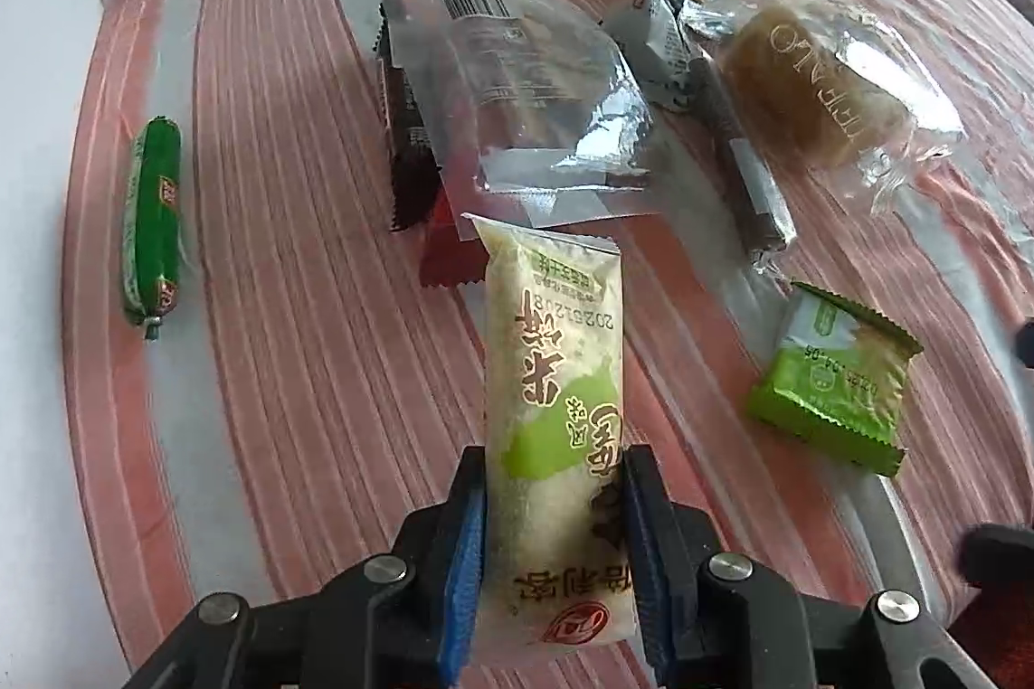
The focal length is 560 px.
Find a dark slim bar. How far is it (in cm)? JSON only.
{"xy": [747, 170], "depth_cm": 18.9}
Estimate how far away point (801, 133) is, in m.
0.206
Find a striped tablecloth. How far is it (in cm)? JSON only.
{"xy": [295, 333], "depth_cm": 16.6}
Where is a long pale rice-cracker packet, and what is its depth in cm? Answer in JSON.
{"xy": [554, 387], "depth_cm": 11.0}
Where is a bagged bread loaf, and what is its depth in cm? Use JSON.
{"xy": [820, 80], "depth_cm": 18.5}
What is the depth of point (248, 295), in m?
0.170
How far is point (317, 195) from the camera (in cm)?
19.0
